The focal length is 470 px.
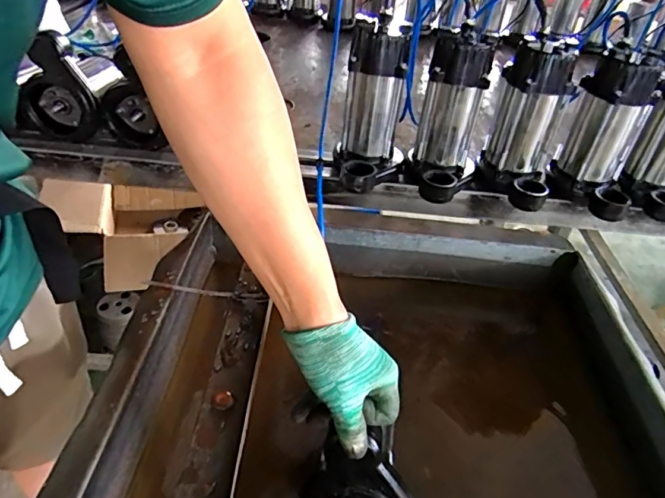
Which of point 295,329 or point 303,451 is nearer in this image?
point 295,329

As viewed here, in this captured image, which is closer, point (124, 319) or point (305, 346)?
point (305, 346)

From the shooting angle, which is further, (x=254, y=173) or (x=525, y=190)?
(x=525, y=190)

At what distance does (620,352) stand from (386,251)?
1.083 feet

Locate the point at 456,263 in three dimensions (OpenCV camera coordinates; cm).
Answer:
(19.2, 2.3, 71.4)

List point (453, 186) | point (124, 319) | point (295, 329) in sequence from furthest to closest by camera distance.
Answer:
point (124, 319)
point (453, 186)
point (295, 329)

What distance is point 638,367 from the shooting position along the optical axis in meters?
0.529

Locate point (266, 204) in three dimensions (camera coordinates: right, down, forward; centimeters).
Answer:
(-5.3, -3.6, 38.3)

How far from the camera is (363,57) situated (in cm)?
67.4

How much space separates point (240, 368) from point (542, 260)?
0.482 metres

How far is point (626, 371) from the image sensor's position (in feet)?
1.776

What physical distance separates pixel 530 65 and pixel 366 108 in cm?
25.0

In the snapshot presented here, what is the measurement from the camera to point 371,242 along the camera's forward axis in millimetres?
693

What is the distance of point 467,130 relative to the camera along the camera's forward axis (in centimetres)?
73.4

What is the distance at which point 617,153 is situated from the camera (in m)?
0.770

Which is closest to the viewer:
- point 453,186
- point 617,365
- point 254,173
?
point 254,173

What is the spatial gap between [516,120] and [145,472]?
725mm

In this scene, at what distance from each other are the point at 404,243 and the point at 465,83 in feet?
0.831

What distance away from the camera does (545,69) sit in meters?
0.670

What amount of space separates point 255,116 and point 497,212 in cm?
55.2

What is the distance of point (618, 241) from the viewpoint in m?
2.034

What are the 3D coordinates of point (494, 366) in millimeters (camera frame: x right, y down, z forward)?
(279, 202, 788)

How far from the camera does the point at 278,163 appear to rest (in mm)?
385
